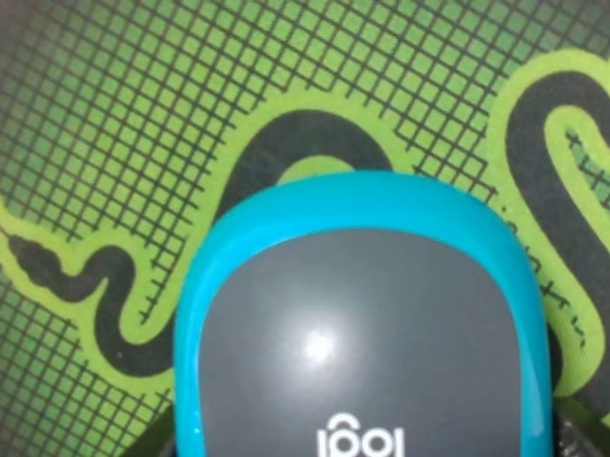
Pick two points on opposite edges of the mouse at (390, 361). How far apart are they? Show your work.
True size ≈ 5.5 cm
Edge pixels: (175, 361), (548, 361)
Size in the image = 548 - 175 = 373 px
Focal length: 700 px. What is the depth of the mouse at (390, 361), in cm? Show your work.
Distance = focal length · true size / size in the image = 700 · 5.5 / 373 = 10.3 cm
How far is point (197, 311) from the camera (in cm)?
10.2
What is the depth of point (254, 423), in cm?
9.8
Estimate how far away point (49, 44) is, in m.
0.142
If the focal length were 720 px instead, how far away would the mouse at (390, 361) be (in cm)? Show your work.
Distance = focal length · true size / size in the image = 720 · 5.5 / 373 = 10.6 cm
